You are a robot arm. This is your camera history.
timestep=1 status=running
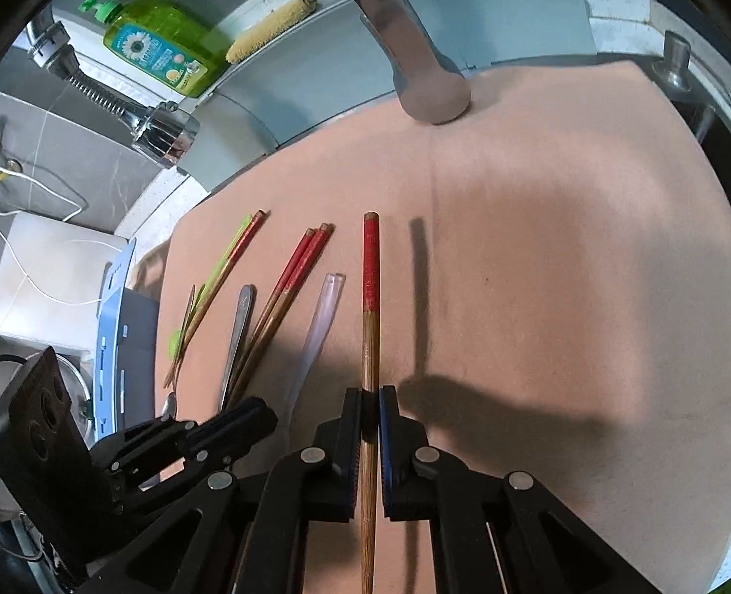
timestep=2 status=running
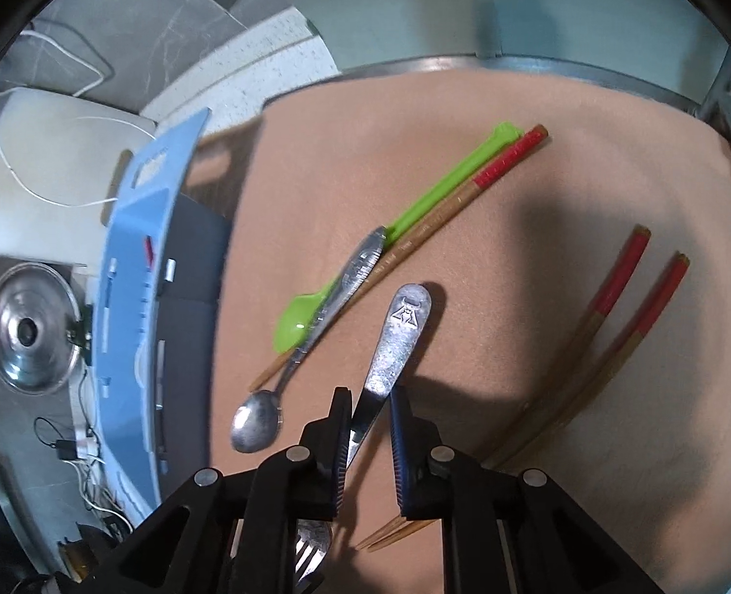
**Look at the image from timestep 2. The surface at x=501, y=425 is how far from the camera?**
113 mm.

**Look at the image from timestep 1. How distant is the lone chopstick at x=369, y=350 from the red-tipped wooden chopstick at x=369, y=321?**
12 mm.

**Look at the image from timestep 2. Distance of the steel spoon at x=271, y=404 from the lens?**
167 mm.

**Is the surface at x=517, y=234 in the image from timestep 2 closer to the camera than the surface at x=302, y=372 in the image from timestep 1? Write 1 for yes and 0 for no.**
1

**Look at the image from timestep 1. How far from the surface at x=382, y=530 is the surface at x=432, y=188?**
188 mm.

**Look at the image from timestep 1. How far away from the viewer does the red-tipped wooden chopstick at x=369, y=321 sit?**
126 mm.

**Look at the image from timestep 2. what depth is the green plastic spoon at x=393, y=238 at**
142 mm.

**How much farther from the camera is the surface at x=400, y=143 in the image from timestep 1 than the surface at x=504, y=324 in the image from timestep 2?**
59 mm.

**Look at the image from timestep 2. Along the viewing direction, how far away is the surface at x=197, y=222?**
185 mm.

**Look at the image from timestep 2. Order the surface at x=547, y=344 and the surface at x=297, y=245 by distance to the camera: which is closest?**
The surface at x=547, y=344.

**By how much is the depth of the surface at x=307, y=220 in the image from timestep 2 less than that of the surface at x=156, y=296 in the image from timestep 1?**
199 mm.

